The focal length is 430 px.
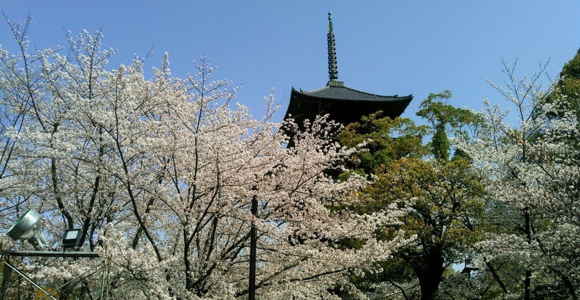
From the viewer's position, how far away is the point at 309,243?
338 inches

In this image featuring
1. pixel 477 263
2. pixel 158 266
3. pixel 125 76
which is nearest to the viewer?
pixel 158 266

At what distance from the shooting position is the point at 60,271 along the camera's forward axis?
21.6 ft

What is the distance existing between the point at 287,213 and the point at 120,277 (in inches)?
133

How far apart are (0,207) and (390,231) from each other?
947cm

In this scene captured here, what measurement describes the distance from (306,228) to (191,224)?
229 cm

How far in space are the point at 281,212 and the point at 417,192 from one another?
456 cm

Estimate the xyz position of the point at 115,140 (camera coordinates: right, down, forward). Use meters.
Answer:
(-2.99, -0.16, 7.32)

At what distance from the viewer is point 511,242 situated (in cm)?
880

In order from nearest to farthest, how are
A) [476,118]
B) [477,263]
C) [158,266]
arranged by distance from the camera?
[158,266]
[477,263]
[476,118]

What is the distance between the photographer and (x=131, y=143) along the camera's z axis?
7906mm

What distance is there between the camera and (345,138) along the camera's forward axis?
17.5m

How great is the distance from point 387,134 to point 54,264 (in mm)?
12707

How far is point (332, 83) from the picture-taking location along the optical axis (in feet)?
93.1

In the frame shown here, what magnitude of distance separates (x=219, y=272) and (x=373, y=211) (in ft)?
15.9

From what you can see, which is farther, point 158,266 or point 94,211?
point 94,211

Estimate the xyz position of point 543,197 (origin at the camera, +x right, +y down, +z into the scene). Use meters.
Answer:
(4.32, 0.81, 7.27)

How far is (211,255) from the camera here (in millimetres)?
8133

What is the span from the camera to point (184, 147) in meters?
7.80

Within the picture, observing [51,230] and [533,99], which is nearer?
[51,230]

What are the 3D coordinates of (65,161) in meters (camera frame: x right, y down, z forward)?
(-4.33, 0.22, 8.23)

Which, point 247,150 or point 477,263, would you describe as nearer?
point 247,150

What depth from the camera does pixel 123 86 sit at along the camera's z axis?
25.0 feet
